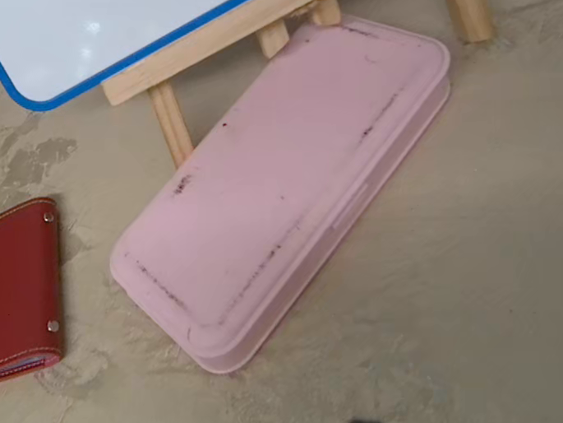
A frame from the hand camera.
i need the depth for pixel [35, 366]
30.4 centimetres
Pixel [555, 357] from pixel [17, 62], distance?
27.7 centimetres
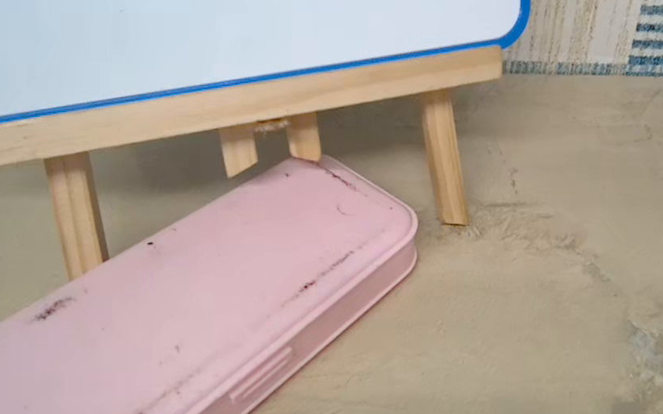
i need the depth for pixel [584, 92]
39.3 centimetres
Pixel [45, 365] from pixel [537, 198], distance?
24.7 centimetres
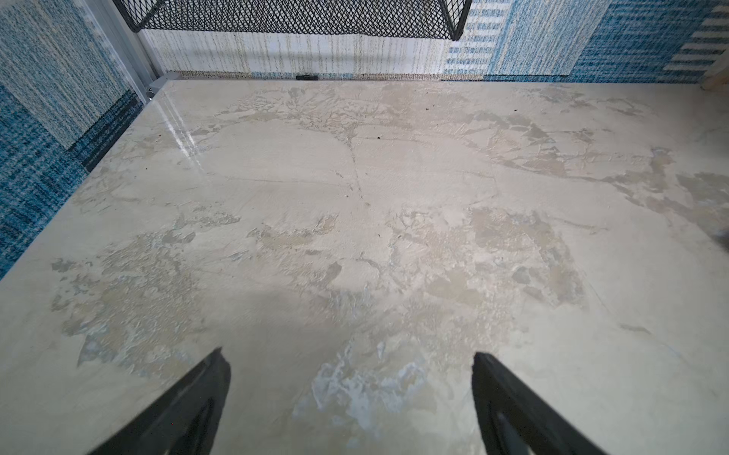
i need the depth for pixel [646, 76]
38.3 centimetres
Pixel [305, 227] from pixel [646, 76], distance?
55.0 centimetres
